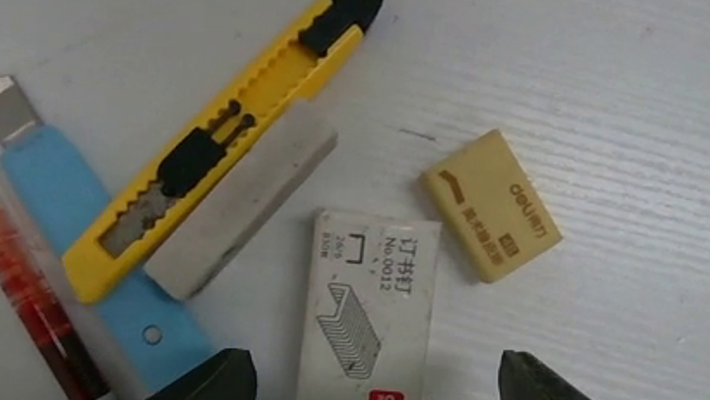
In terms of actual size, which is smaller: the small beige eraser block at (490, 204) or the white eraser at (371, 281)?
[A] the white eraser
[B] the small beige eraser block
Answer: B
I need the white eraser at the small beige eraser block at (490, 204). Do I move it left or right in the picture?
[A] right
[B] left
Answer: A
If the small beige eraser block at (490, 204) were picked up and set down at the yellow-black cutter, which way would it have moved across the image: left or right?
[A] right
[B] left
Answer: B
